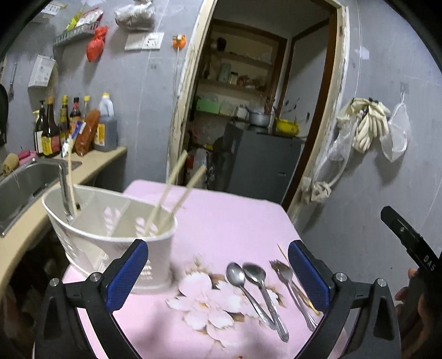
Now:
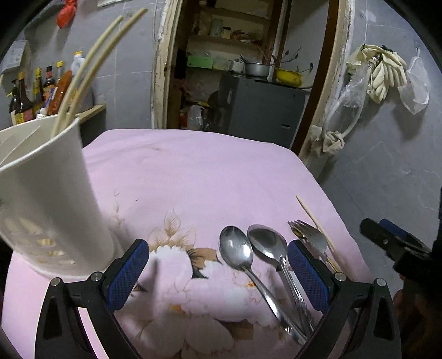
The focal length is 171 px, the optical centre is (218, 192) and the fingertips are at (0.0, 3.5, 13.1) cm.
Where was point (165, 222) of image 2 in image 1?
[194, 258]
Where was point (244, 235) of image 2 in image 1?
[240, 268]
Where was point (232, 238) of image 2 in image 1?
[233, 269]
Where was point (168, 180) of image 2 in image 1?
[193, 231]
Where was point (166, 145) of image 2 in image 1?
[190, 204]
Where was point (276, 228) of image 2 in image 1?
[260, 264]
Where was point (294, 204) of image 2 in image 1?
[275, 249]
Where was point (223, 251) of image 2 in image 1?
[228, 276]
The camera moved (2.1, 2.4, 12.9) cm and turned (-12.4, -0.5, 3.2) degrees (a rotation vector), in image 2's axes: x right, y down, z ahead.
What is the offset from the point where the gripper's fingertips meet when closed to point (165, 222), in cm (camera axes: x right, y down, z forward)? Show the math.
In image 1: (194, 258)
Lens distortion: small
Without the rotation = (194, 258) rotated by (12.4, 0.5, -3.2) degrees = (199, 219)
Shift in x = 199 - 165 = 34 px
Pixels from centre = 199 - 218 = -19 px
Depth = (focal length × move right - pixels from centre × move ahead) / shift = (171 × 2.1 - (-19) × 12.9) / 34 = (359.1 - (-245.1)) / 34 = 604.2 / 34 = 17.8 cm
Right of the camera ≈ -5.7 cm
Down from the camera ≈ 3.3 cm
Offset = (right, down, depth) - fingertips = (-5.7, 3.3, 17.8) - (0.0, 3.5, 13.1) = (-5.7, -0.2, 4.7) cm
Between the fingers? no
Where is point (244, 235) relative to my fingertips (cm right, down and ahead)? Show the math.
In image 1: (240, 268)
Lens distortion: small
Without the rotation = (240, 268) rotated by (12.4, 0.5, -3.2) degrees = (243, 226)
Shift in y = 226 - 235 = -9 px, too small to triangulate
Estimated depth ≈ 16.8 cm
Right of the camera ≈ 2.6 cm
Down from the camera ≈ 4.4 cm
Offset = (right, down, depth) - fingertips = (2.6, 4.4, 16.8) - (0.0, 3.5, 13.1) = (2.6, 0.9, 3.7) cm
Between the fingers? no
